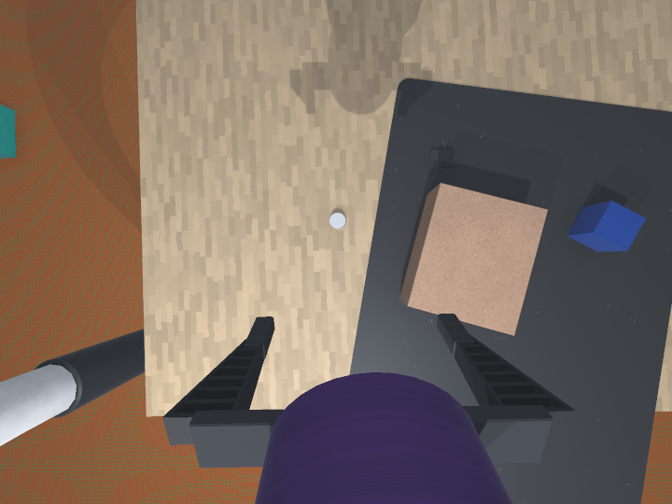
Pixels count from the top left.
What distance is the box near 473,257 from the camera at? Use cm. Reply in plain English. 38.0 cm from the camera.
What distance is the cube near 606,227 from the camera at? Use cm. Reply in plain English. 39.2 cm from the camera.
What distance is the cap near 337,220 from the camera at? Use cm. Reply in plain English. 45.3 cm from the camera.
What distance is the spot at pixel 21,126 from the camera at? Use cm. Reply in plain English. 139.8 cm from the camera.
